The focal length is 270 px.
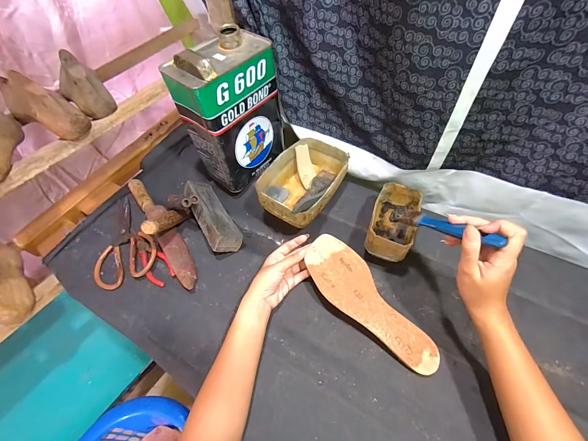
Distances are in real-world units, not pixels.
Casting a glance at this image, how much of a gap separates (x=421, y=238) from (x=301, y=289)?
233 mm

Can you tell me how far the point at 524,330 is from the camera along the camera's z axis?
1.370 ft

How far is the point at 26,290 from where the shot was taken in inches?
19.23

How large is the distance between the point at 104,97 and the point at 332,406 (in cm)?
58.3

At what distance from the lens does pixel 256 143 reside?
53.6cm

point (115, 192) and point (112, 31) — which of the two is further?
point (112, 31)

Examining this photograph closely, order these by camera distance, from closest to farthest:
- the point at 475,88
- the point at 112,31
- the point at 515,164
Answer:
the point at 475,88
the point at 515,164
the point at 112,31

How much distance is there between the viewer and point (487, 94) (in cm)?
48.2

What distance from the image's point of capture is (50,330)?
0.706m

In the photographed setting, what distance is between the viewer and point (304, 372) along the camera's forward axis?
1.271ft

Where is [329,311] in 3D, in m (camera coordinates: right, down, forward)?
(0.057, 0.146, 0.430)

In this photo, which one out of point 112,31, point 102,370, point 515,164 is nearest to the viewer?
point 515,164

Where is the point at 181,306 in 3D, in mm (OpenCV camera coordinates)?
(-187, 143, 449)

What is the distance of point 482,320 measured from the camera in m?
0.316

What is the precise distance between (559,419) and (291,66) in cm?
75.7

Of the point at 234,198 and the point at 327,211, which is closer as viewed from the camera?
the point at 327,211

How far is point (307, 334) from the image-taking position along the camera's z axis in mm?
416

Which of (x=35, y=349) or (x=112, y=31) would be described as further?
(x=112, y=31)

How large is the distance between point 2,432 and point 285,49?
3.532 feet

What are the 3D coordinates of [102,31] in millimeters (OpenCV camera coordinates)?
(-552, -545, 777)

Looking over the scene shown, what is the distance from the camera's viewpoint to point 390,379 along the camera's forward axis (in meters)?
0.373

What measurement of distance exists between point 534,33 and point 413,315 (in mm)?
465

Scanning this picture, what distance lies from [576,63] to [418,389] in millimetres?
546
